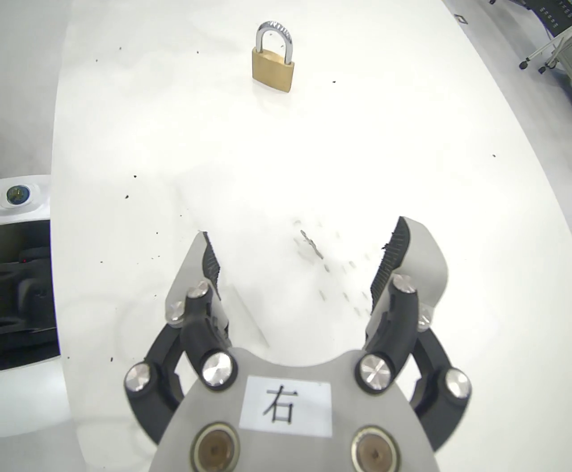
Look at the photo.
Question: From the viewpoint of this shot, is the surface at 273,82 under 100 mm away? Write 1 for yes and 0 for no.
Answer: 0

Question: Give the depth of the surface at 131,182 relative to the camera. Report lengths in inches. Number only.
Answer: 7.6

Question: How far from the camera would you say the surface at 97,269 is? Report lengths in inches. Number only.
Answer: 6.7

